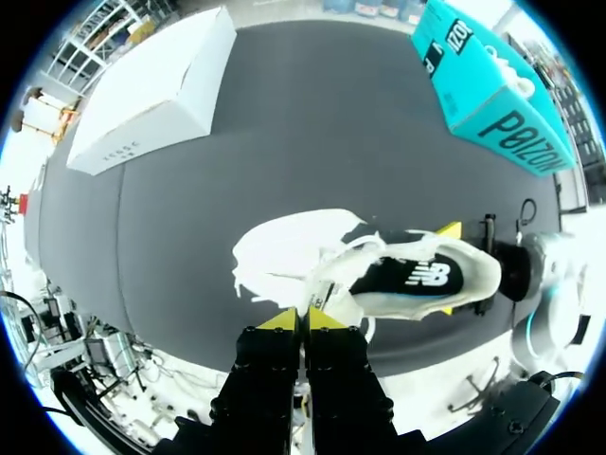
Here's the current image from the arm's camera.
Operator: For this image, determine the depth of pixel (x=438, y=94). (Unit: inches) A rough figure will do.
Robot: about 9in
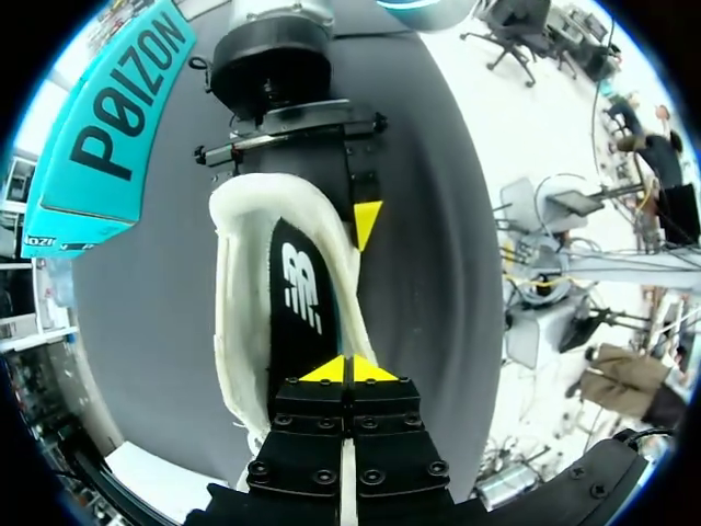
Operator: For this image, determine the depth of pixel (x=364, y=279). (Unit: inches) A rough figure will do.
Robot: about 8in
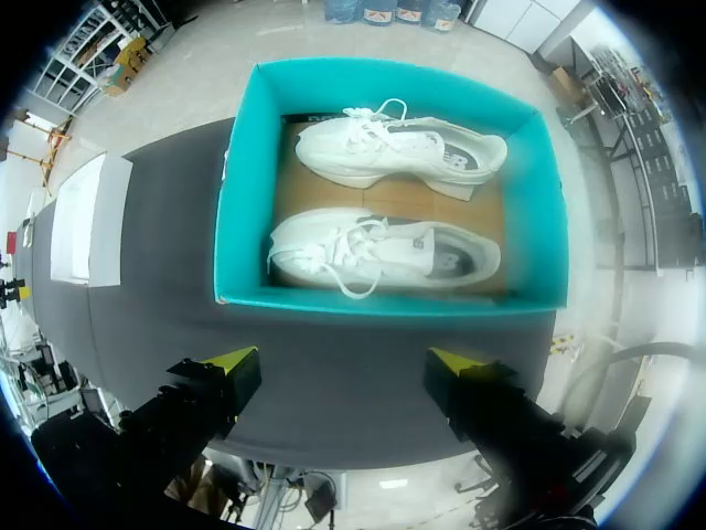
Operator: For this image, determine the depth of pixel (x=287, y=367). (Unit: inches) A rough figure will do.
Robot: about 14in
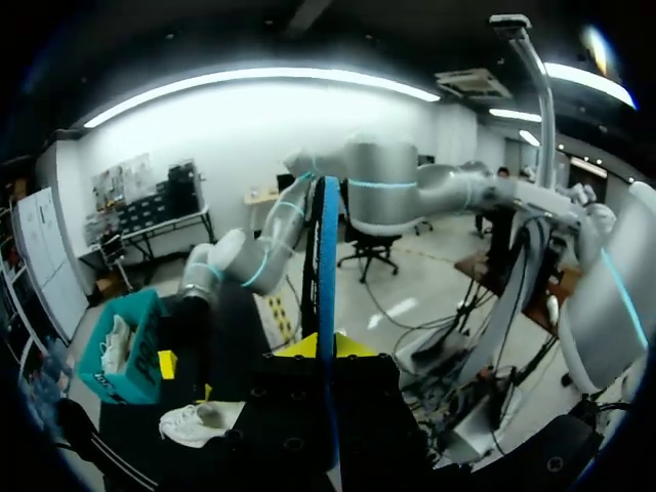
Operator: For this image, determine the depth of pixel (x=288, y=368). (Unit: inches) A rough figure will do.
Robot: about 3in
